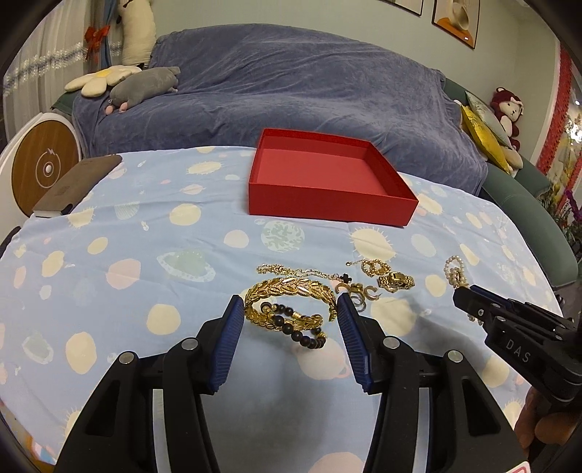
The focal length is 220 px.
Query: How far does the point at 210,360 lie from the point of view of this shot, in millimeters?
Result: 71 mm.
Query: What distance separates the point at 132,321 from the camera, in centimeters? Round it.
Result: 17 cm.
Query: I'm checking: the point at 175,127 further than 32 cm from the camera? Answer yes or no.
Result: Yes.
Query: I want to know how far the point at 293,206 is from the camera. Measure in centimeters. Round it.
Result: 29 cm.
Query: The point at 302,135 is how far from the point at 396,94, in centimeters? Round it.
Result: 108 cm.
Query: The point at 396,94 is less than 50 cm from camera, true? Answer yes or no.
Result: No.
